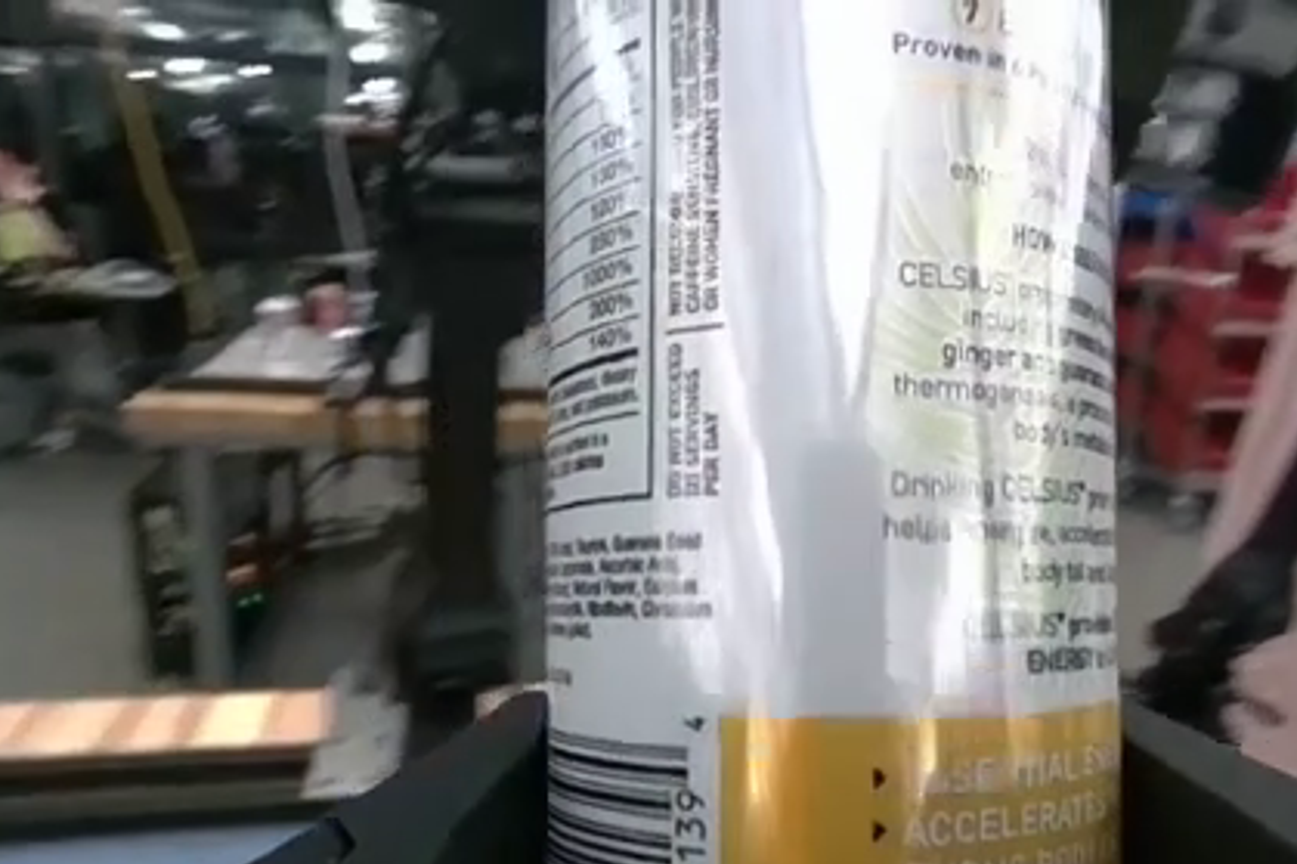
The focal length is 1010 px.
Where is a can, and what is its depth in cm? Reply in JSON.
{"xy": [828, 311], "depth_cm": 7.9}
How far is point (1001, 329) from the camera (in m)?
0.081
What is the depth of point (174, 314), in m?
3.312
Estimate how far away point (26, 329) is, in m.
3.298
